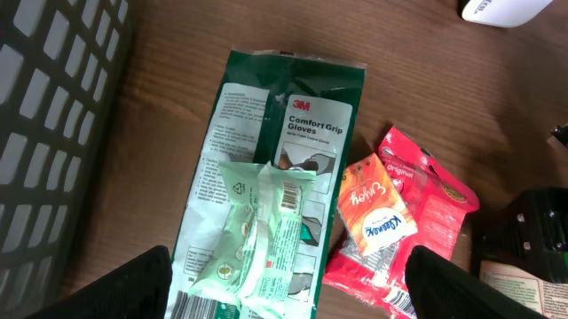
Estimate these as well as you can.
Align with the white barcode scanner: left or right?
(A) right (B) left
A
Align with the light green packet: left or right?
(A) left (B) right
A
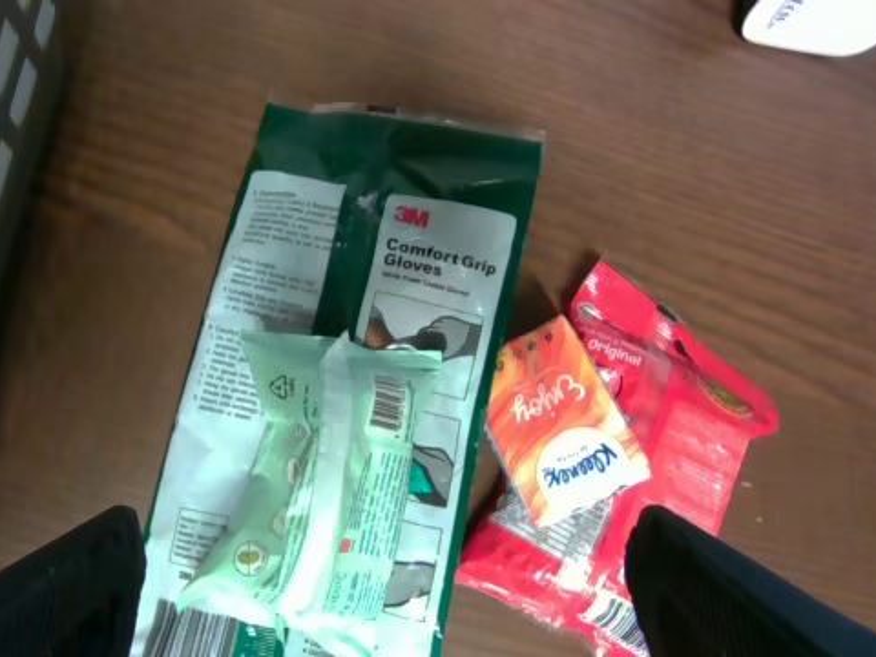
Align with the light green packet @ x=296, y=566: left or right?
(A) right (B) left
B
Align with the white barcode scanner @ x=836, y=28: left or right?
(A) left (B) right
B
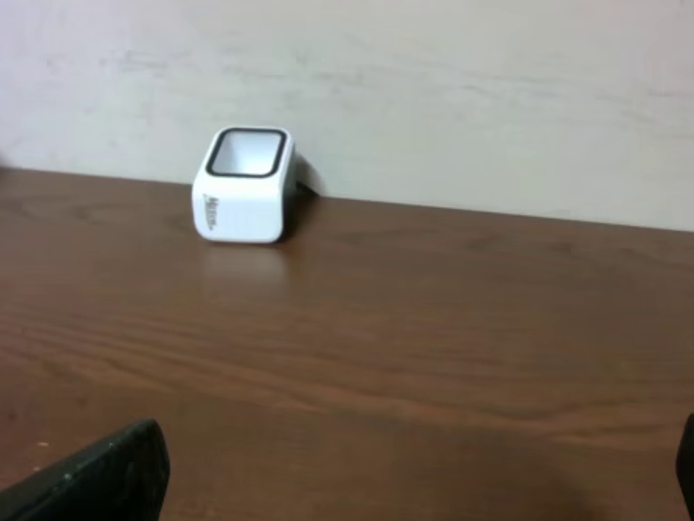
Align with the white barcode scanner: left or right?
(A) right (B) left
B
